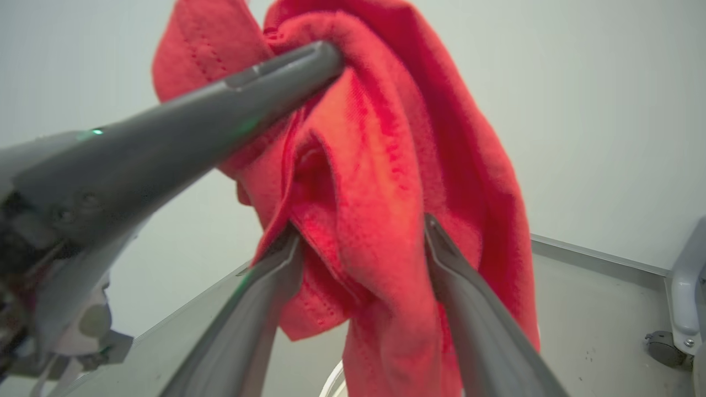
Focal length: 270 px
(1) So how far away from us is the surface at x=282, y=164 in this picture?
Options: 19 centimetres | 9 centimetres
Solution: 9 centimetres
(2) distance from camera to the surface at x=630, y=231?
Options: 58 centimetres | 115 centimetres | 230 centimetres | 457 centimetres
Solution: 58 centimetres
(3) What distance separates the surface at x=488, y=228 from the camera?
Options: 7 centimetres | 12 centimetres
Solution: 12 centimetres
